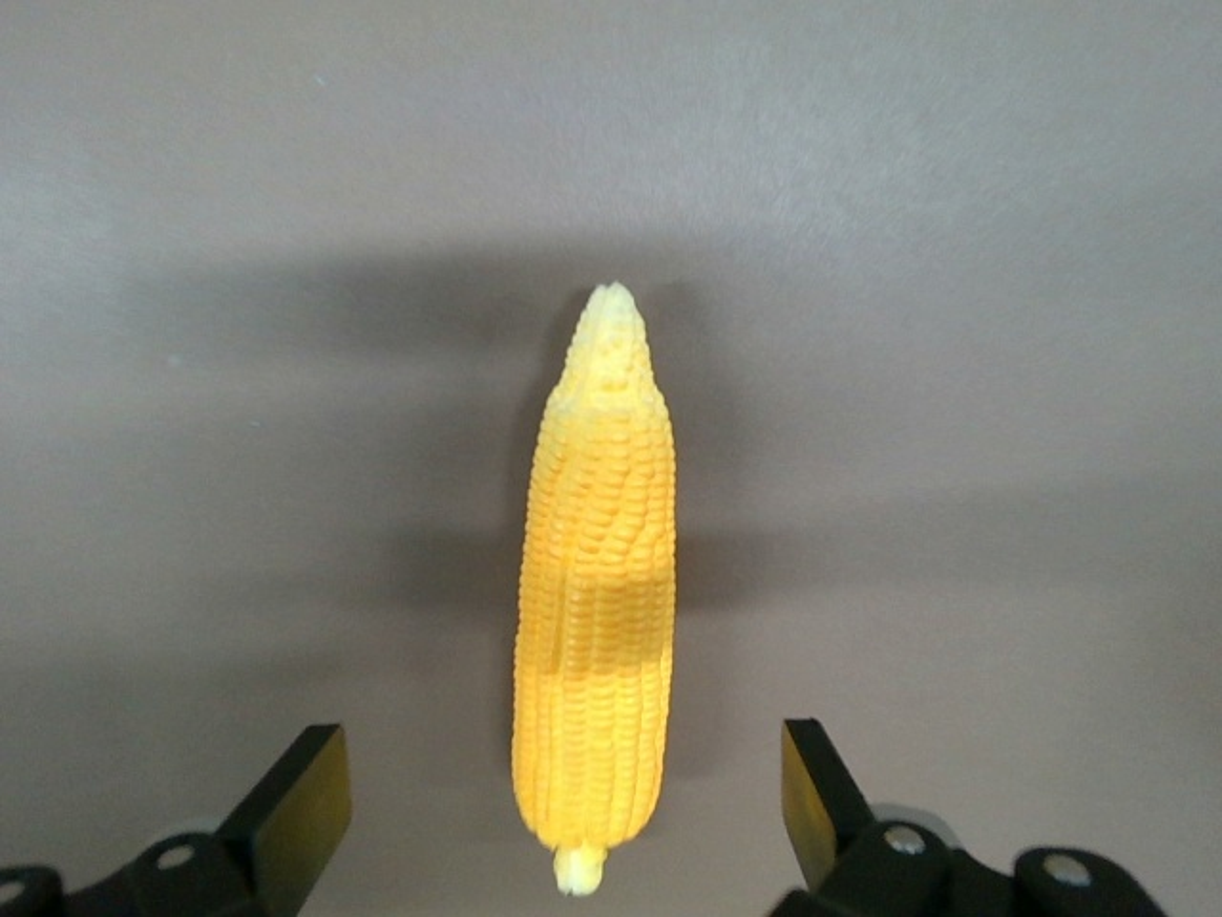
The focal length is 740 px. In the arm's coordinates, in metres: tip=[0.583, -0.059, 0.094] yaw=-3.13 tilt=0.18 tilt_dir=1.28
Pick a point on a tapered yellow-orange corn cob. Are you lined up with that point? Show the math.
Tapered yellow-orange corn cob: pixel (596, 597)
Spot straight below the gripper: (586, 614)
Gap right in the picture ~ 0.003 m
Gap up in the picture ~ 0.006 m
Picture right, in the arm's axes = (cos(yaw), sin(yaw)) = (cos(-3.13), sin(-3.13)) = (-1.000, -0.012)
Picture up, in the arm's axes = (-sin(yaw), cos(yaw)) = (0.012, -1.000)
Move = gap right * picture right + gap up * picture up = 0.003 * (-1.000, -0.012) + 0.006 * (0.012, -1.000) = (-0.003, -0.006) m
Target = tip + move = (0.583, -0.059) + (-0.003, -0.006) = (0.580, -0.065) m
Length of the move = sqrt((-0.003)**2 + (-0.006)**2) = 0.007 m
Lined up (within 0.02 m)? 0.007 < 0.02, so yes
